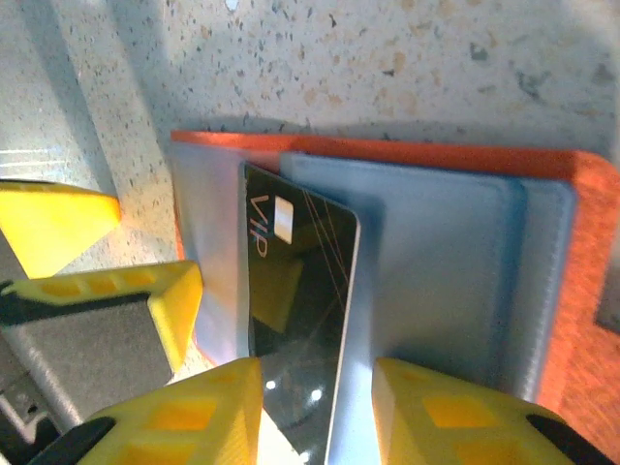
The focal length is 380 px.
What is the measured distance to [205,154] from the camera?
138 millimetres

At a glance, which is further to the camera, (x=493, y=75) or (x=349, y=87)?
(x=349, y=87)

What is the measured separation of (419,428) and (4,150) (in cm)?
51.4

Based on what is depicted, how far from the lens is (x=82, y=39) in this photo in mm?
202

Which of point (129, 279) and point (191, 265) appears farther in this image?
point (191, 265)

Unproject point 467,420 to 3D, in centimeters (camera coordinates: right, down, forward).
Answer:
(2.9, 3.4, 7.0)

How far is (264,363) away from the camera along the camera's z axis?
0.13m

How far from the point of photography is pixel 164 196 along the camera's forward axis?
0.578ft

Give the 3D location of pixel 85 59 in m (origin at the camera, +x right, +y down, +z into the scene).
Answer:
(-0.124, -0.097, 0.206)

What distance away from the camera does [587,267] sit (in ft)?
0.22

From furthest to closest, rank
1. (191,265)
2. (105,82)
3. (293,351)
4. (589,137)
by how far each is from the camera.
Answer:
(105,82) > (191,265) > (293,351) > (589,137)

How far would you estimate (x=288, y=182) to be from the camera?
10.3 centimetres

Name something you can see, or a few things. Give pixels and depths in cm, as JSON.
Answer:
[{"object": "orange card holder", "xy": [581, 320], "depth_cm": 6.9}]

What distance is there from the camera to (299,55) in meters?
0.10

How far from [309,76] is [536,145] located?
2.35 inches

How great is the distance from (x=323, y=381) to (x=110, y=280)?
7.7 cm

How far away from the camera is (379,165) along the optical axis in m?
0.09
